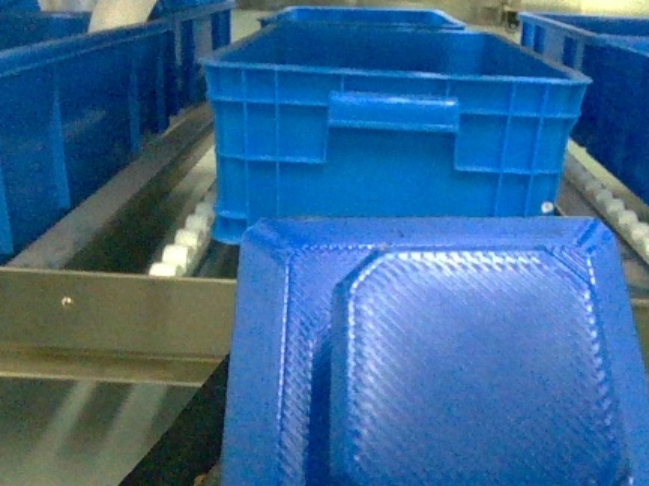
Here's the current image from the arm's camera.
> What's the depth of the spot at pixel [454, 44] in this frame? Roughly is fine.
0.84 metres
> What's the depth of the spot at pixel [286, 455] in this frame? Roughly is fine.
0.06 metres
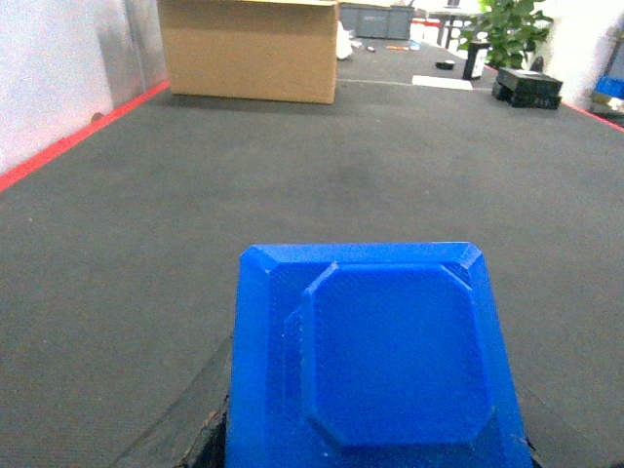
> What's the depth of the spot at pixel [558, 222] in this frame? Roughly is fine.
0.59 metres
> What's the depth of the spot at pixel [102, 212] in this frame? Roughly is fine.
0.55 metres
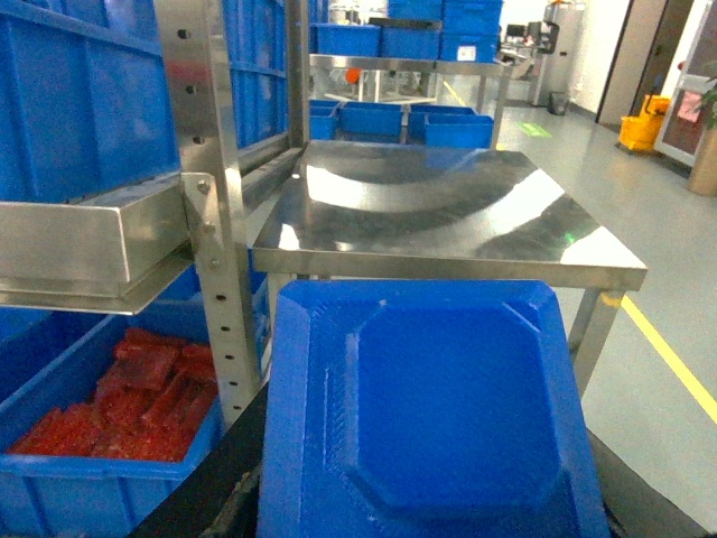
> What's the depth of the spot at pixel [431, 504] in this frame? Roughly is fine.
0.06 metres
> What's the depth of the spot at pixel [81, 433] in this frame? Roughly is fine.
0.75 metres
